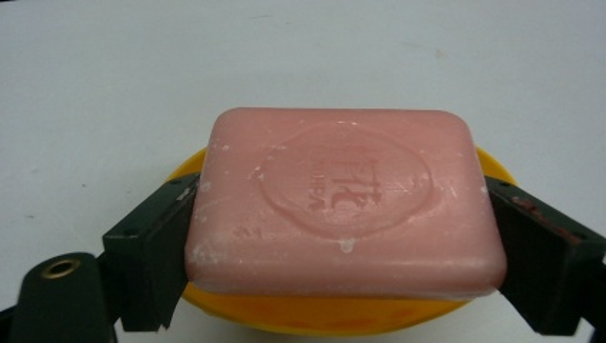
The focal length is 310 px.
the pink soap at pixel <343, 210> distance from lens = 7 centimetres
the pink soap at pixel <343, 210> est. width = 5 centimetres
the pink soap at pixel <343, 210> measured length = 7 centimetres
